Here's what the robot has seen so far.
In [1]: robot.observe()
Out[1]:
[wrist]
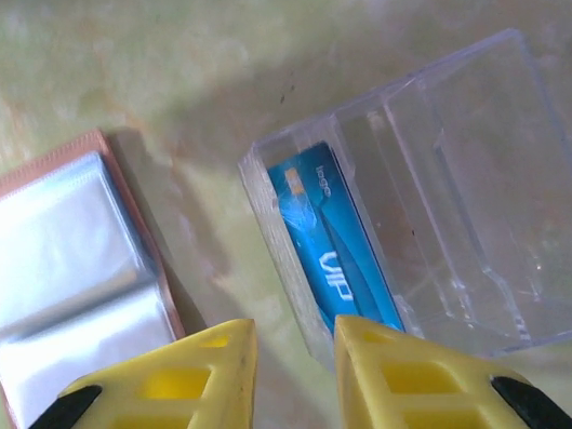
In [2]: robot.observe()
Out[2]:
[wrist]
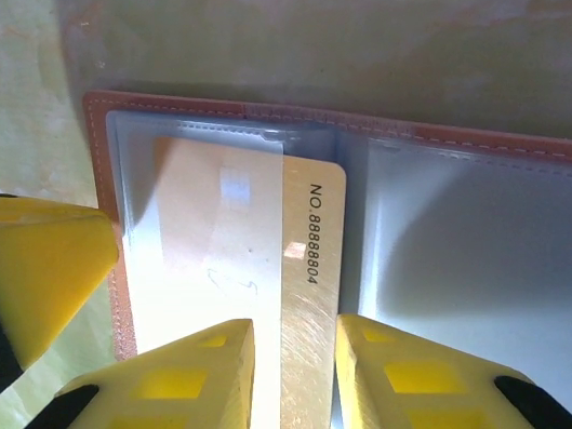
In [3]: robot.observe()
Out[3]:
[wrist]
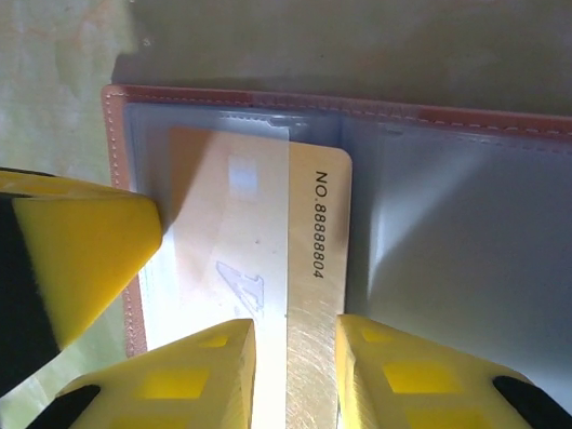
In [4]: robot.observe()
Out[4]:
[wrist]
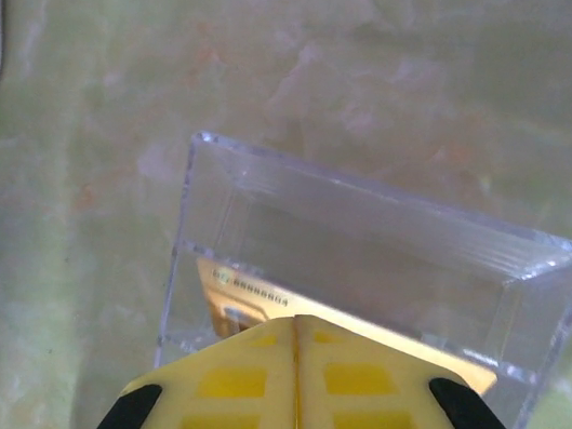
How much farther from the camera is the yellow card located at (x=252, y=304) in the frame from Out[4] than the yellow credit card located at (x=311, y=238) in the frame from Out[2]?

1.2 inches

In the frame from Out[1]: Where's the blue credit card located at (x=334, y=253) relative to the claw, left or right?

right

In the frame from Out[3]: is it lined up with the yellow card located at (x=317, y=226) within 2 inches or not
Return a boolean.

true

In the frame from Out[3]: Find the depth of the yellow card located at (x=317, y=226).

3.9 inches

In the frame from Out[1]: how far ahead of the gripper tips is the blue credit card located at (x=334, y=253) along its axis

2.9 inches

